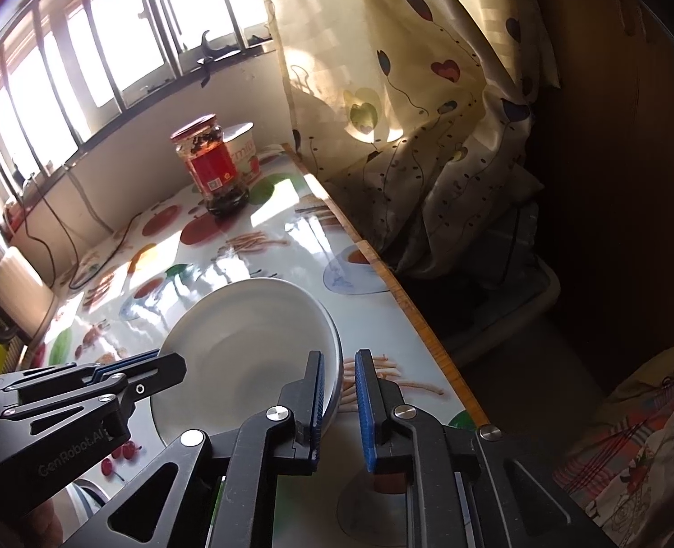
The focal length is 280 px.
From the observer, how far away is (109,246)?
43.1 cm

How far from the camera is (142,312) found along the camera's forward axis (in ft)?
0.854

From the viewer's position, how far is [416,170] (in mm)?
396

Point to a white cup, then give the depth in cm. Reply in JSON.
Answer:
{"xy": [245, 153], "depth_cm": 37.9}

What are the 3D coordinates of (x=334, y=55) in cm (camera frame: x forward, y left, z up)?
(31.1, 0.4, 31.8)

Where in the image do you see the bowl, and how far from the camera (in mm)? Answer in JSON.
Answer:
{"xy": [245, 341], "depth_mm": 163}

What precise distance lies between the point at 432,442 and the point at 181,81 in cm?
63.7

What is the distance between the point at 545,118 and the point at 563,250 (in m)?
0.352

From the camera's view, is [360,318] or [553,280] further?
[553,280]

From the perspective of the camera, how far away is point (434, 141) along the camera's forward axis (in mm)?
382

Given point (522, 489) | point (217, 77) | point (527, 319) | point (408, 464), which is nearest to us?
point (522, 489)

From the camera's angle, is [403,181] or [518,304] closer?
[403,181]

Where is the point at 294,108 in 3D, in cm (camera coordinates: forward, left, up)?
(42.4, 7.4, 29.4)

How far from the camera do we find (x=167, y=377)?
0.123 meters

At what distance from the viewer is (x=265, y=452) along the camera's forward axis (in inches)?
2.35

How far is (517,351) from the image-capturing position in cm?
65.3

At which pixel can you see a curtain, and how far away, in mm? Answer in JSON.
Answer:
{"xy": [426, 129], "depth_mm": 371}

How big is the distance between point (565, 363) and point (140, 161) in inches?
47.60

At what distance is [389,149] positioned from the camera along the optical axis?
15.68 inches

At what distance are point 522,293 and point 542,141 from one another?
16.11 inches
